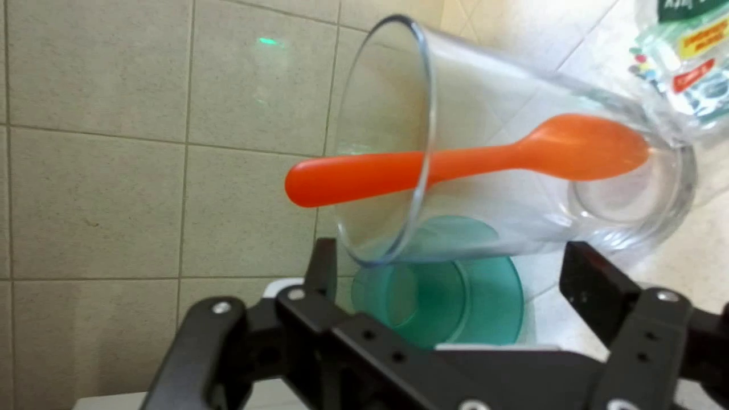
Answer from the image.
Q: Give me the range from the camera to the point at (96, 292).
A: 321 millimetres
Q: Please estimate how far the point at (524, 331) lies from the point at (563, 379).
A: 187 millimetres
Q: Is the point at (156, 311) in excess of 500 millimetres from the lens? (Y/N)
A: N
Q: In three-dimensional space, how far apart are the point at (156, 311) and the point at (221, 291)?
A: 52 millimetres
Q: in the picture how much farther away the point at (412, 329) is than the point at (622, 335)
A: 273 millimetres
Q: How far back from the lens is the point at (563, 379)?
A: 86 millimetres
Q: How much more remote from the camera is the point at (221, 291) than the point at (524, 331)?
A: 97 millimetres
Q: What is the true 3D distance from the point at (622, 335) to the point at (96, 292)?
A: 351 millimetres
